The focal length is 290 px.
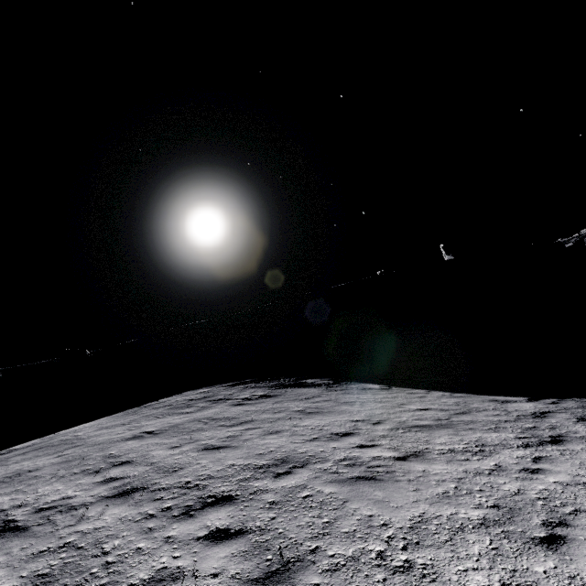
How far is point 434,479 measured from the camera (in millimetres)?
5148

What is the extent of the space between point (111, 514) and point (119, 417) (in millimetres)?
14128

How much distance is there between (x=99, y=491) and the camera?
20.1 ft

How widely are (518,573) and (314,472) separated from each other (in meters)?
3.57

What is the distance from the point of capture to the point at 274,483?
5500 millimetres

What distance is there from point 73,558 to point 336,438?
577 cm

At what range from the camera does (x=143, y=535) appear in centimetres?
426

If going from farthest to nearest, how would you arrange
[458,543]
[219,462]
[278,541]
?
[219,462]
[278,541]
[458,543]

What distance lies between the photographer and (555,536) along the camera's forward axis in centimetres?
343

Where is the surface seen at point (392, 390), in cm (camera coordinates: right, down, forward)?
(468, 460, 1381)

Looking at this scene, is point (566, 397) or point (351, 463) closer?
point (351, 463)

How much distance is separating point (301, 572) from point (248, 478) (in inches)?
112

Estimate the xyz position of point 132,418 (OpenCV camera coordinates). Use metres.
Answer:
(-7.58, 5.94, 13.81)

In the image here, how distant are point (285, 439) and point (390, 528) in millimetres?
4661

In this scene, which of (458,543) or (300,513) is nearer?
(458,543)

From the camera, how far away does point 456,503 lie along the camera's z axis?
4.33m

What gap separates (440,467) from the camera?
562cm

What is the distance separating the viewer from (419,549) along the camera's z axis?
341cm

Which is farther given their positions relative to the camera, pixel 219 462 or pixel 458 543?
pixel 219 462

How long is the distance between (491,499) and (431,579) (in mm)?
2077

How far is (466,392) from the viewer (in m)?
12.2

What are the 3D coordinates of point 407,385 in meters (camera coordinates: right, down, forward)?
(5.64, 4.56, 14.38)

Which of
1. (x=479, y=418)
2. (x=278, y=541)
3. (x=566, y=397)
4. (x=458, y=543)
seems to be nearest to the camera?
(x=458, y=543)
